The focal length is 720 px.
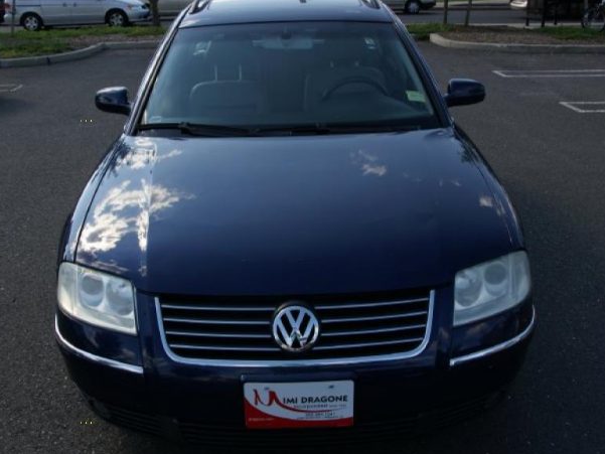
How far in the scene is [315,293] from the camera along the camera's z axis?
2.39m

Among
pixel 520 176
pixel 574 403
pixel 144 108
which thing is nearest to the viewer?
pixel 574 403

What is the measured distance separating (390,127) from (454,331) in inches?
54.5

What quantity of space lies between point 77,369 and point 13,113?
320 inches

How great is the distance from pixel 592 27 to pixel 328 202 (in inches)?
696

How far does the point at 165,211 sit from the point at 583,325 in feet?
7.69

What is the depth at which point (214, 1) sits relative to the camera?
15.2ft

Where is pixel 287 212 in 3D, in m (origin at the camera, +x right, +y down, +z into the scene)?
(-0.06, -0.05, 2.73)

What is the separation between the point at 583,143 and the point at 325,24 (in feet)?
14.9

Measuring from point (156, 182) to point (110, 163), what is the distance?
1.43 feet

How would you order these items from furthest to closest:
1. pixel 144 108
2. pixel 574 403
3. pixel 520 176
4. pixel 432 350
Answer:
pixel 520 176
pixel 144 108
pixel 574 403
pixel 432 350

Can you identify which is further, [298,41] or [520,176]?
[520,176]

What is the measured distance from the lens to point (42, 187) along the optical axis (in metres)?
6.32

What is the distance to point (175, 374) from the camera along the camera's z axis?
2390 mm

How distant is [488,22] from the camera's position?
24.1 m

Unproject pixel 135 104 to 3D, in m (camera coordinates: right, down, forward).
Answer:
(-0.90, -0.66, 3.84)

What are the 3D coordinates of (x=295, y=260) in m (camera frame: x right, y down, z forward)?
(-0.02, 0.11, 2.48)

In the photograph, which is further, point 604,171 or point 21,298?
point 604,171

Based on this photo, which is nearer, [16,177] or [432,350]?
[432,350]

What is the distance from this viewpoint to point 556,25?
18.8 meters

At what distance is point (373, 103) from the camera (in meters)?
3.75

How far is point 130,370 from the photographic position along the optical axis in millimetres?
2434

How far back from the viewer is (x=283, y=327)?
2377 mm
